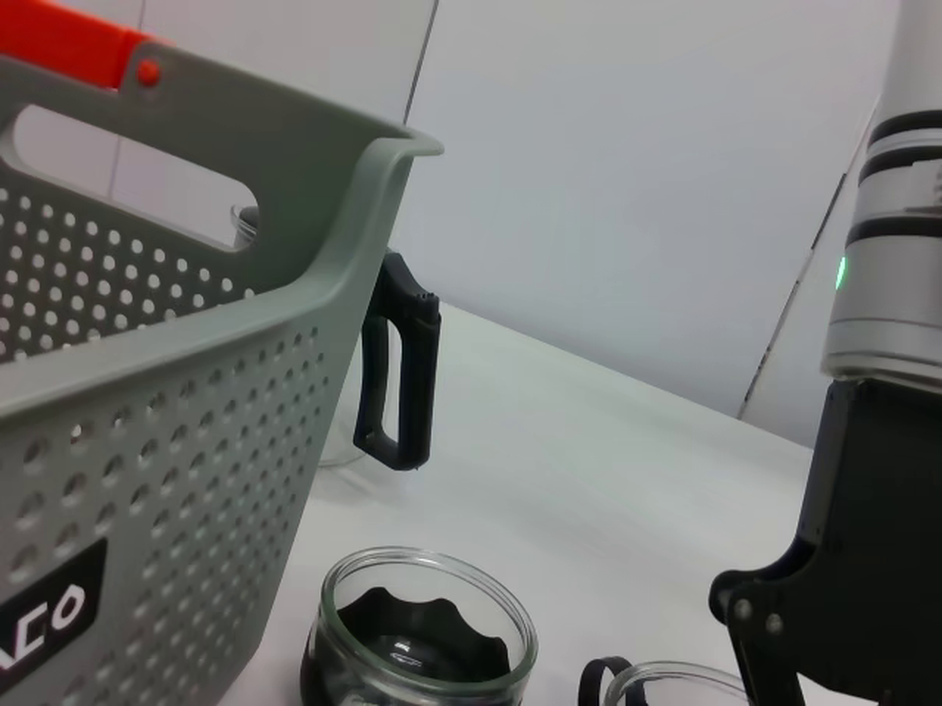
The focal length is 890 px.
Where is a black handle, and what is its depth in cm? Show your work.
Pixel: (401, 302)
Opposite edges: (390, 466), (406, 267)
Size in the image = sqrt((406 - 390)^2 + (466 - 267)^2) = 200 px
Actual size ≈ 10.3 cm
Distance = focal length * actual size / size in the image = 890 * 10.3 / 200 = 45.8 cm
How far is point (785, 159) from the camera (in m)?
0.778
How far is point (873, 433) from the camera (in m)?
0.212
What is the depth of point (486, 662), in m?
0.324
